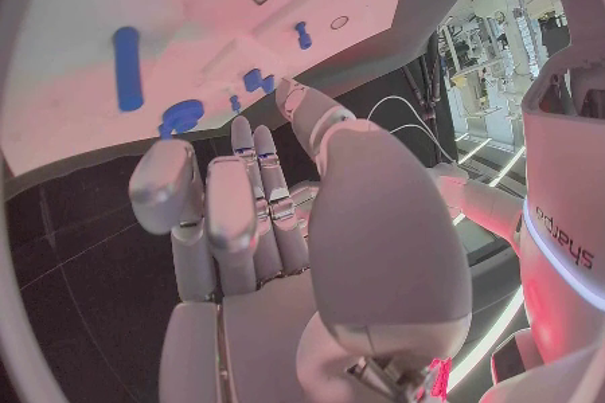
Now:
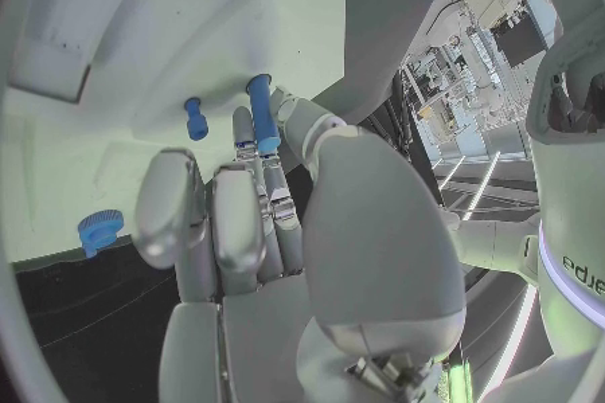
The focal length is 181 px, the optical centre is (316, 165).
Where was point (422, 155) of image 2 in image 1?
[448, 121]
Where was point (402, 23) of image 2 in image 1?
out of view
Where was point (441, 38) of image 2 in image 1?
[487, 9]
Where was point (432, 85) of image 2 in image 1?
[470, 54]
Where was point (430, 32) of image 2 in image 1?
[476, 0]
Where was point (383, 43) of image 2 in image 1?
[424, 9]
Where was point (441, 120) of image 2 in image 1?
[473, 93]
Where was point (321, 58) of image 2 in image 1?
[379, 13]
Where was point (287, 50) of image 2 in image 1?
[360, 4]
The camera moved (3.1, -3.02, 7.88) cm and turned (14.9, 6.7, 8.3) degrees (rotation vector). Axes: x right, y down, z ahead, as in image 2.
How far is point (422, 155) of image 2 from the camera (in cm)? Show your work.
In image 1: (448, 121)
Lens distortion: too large to triangulate
Depth by eye ≈ 131.0 cm
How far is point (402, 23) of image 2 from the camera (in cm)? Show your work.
In image 1: out of view, so can't triangulate
Depth by eye ≈ 18.4 cm
